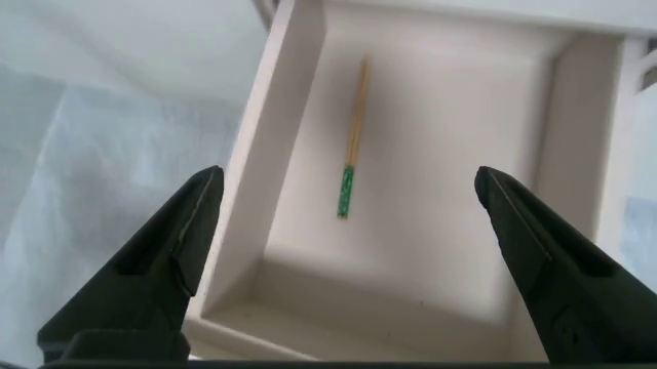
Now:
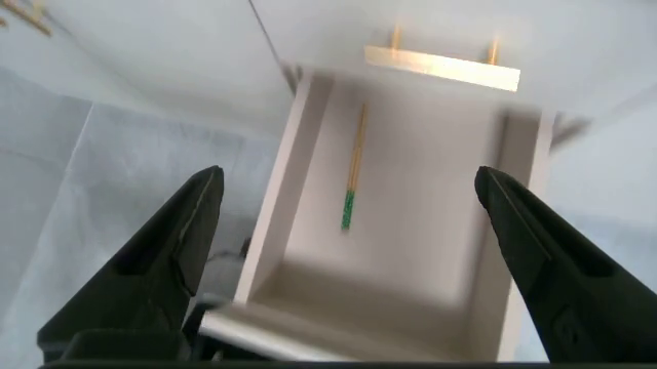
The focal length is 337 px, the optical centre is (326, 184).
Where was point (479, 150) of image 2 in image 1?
[519, 114]
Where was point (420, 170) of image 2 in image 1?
[440, 139]
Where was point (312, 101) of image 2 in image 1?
[296, 46]
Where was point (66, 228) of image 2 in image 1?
[36, 224]
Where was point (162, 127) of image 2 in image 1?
[142, 111]
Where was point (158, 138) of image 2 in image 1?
[138, 123]
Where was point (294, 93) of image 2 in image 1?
[270, 32]
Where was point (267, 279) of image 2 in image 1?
[239, 281]
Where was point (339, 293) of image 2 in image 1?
[335, 300]
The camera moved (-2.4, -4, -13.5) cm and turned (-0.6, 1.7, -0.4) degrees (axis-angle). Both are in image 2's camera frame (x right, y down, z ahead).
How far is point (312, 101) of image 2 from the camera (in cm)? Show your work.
In image 1: (296, 46)
Lens distortion: small
Corrected for the turn = (296, 46) rotated by (0.6, -1.7, 0.4) degrees = (287, 41)
Shift in y = 41 - 101 = -60 px
Pixels from centre = 41 - 184 = -143 px
Depth = (focal length × move down - pixels from centre × move ahead) / shift = (337 × (-4) - (-143) × (-13.5)) / (-60) = (-1348 - 1930.5) / (-60) = -3278.5 / (-60) = 54.6 cm
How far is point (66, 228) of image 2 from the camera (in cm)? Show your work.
In image 1: (36, 224)
Lens distortion: small
Corrected for the turn = (36, 224) rotated by (0.6, -1.7, 0.4) degrees = (18, 219)
Shift in x = 18 - 66 = -48 px
Pixels from centre = 18 - 326 = -308 px
Depth = (focal length × move right - pixels from centre × move ahead) / shift = (337 × (-2.4) - (-308) × (-13.5)) / (-48) = (-808.8 - 4158) / (-48) = -4966.8 / (-48) = 103.5 cm
